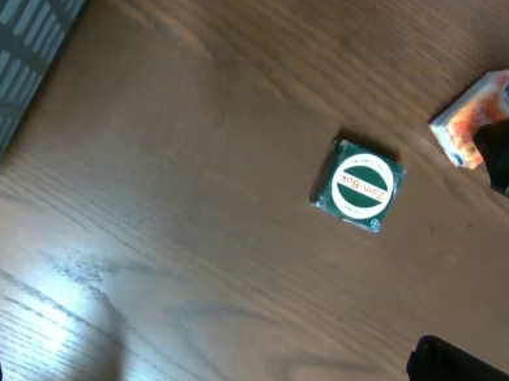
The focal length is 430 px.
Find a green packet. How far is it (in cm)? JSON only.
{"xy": [356, 189], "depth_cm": 36.2}
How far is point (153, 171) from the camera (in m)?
0.373
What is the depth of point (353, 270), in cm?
40.1
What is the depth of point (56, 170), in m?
0.365
